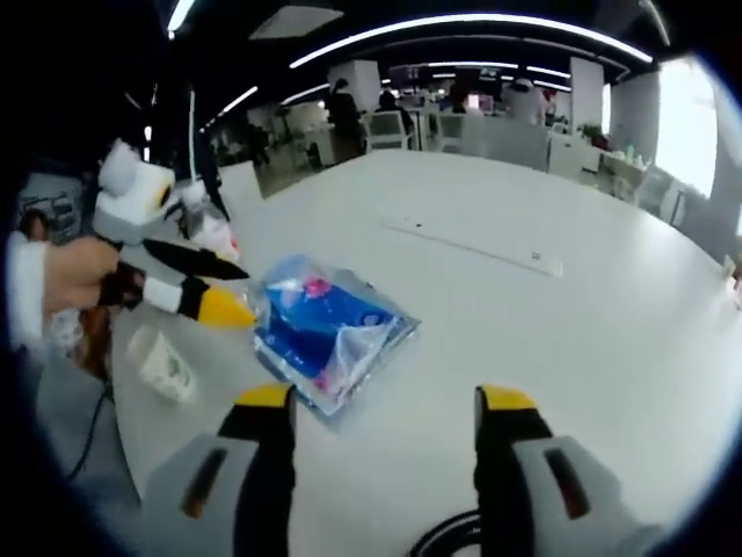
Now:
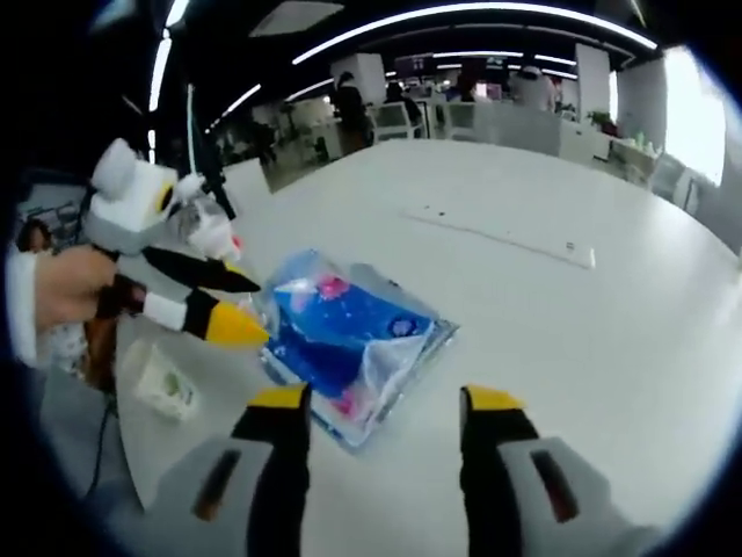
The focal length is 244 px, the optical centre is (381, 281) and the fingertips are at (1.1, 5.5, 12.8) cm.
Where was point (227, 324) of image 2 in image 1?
[218, 306]
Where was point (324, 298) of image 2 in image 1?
[309, 297]
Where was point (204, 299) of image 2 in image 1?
[198, 285]
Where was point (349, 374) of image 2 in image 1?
[326, 355]
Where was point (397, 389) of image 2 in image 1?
[366, 370]
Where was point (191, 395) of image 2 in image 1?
[189, 377]
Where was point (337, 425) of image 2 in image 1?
[315, 399]
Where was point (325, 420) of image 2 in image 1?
[305, 396]
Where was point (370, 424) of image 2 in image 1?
[342, 397]
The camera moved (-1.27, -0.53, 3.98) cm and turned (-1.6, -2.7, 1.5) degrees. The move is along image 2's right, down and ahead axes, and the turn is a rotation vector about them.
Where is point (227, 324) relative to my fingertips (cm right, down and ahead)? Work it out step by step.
In image 1: (218, 306)
Lens distortion: too large to triangulate
Depth ≈ 13.7 cm
Right of the camera ≈ -10.3 cm
Down from the camera ≈ 2.9 cm
From the fingertips = (right, down, depth) − fingertips = (-10.3, 2.9, 13.7) − (1.1, 5.5, 12.8) = (-11.4, -2.6, 0.9) cm
Between the fingers? no
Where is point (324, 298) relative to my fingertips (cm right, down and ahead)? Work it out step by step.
In image 1: (309, 297)
Lens distortion: small
With the camera's turn undone = (309, 297) rotated by (1.6, 2.7, -1.5) degrees = (322, 292)
Disparity in y = 292 − 298 = -6 px, too small to triangulate
Depth ≈ 20.9 cm
Right of the camera ≈ -5.1 cm
Down from the camera ≈ 1.5 cm
From the fingertips = (right, down, depth) − fingertips = (-5.1, 1.5, 20.9) − (1.1, 5.5, 12.8) = (-6.2, -4.0, 8.1) cm
Between the fingers? no
